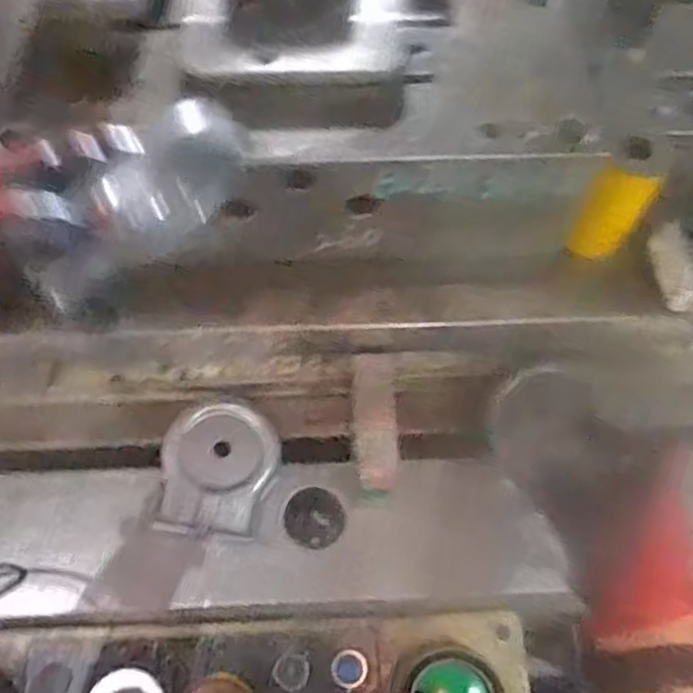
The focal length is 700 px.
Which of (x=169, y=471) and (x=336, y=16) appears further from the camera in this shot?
(x=169, y=471)

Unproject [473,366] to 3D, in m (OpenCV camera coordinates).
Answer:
(0.109, 0.017, 0.614)

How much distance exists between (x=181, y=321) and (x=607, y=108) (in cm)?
34.4

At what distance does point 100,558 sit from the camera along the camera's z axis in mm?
573

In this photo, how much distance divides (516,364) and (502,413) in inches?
1.78

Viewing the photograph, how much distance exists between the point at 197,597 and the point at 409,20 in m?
0.467

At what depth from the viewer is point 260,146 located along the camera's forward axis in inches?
16.74

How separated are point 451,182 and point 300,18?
147 mm

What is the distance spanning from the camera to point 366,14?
1.586ft

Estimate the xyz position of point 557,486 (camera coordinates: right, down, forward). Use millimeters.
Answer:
(179, 120, 606)

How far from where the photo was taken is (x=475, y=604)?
614 mm

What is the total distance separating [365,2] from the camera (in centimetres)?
49.0

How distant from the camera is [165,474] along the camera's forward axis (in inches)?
23.39

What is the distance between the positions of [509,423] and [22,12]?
48.4 cm

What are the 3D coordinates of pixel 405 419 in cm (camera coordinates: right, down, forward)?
(5.1, 6.5, 61.8)

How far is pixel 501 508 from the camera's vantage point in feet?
2.022

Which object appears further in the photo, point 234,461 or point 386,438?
point 234,461

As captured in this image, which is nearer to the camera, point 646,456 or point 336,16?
point 336,16

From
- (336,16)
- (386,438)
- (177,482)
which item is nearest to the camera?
(336,16)

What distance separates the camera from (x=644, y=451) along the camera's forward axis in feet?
1.929

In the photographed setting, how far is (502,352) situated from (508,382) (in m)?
0.027

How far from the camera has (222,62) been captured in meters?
0.446

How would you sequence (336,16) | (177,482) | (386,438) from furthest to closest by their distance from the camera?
1. (177,482)
2. (386,438)
3. (336,16)
